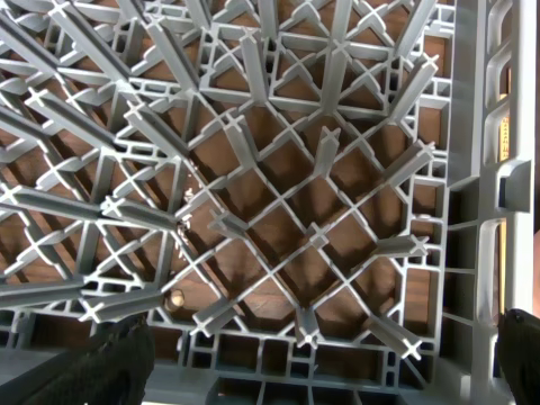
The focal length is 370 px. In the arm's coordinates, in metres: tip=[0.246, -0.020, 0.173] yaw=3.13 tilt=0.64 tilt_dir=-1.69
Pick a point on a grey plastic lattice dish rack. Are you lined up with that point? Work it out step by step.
Grey plastic lattice dish rack: at (59, 56)
Going straight down, the gripper lands at: (298, 292)
Error right in the image ≈ -0.186 m
Error up in the image ≈ 0.173 m
Image right, in the arm's axes = (cos(yaw), sin(yaw)) = (cos(3.13), sin(3.13)) = (-1.000, 0.012)
Image up, in the arm's axes = (-sin(yaw), cos(yaw)) = (-0.012, -1.000)
Move = error right × image right + error up × image up = -0.186 × (-1.000, 0.012) + 0.173 × (-0.012, -1.000) = (0.184, -0.175) m
Goal = tip + move = (0.246, -0.020) + (0.184, -0.175) = (0.430, -0.195) m
Length of the move = √(0.184² + (-0.175)²) = 0.254 m
Lined up (within 0.02 m)? 0.254 ≥ 0.02, so no
